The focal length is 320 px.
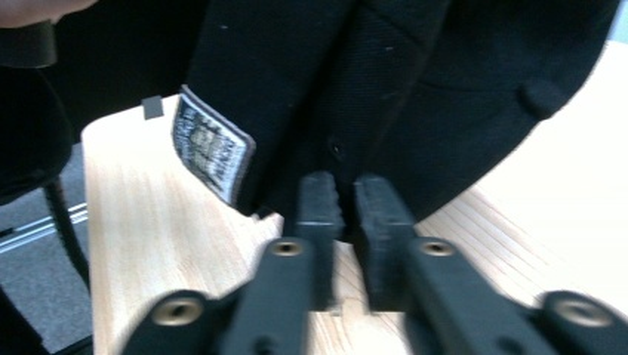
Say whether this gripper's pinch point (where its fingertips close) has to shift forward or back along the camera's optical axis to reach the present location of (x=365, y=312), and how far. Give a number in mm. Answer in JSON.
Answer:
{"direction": "forward", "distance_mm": 60}

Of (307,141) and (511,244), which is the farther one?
(511,244)

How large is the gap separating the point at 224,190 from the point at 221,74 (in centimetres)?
4.2

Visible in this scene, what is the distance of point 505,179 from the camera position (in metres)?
0.24

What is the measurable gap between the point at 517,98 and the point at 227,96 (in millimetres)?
121

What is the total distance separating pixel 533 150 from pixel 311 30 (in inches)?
9.75

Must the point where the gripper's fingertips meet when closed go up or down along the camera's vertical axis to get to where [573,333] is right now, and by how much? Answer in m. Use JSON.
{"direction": "down", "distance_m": 0.017}

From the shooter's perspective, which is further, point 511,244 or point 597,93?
point 597,93

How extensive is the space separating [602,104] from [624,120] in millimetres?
28

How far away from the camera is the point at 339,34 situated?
8.8 cm

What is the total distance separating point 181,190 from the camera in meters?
0.26

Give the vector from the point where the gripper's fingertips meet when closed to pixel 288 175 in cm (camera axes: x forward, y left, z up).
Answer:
(0.6, 1.8, 0.7)

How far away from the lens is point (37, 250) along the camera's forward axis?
1.06 metres

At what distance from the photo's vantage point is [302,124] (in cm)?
10.6

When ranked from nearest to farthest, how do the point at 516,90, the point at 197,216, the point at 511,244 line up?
the point at 516,90, the point at 511,244, the point at 197,216

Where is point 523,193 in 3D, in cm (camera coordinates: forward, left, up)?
(22.5, -14.8, -1.1)

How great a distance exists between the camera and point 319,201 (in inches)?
3.48

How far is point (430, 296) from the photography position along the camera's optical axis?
0.187ft

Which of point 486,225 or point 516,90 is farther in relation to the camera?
point 486,225

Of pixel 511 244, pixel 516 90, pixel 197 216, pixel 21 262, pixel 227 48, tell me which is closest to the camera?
pixel 227 48

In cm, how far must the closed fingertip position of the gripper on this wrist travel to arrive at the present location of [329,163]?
1.3

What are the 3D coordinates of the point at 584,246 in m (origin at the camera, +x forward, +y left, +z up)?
(0.191, -0.162, -0.041)

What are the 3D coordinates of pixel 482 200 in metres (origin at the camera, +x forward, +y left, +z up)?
(0.223, -0.118, -0.016)

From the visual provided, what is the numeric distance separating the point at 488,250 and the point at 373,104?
150 millimetres

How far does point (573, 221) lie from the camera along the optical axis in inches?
8.05

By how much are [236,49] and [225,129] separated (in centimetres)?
2.6

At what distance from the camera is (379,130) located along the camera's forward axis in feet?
0.32
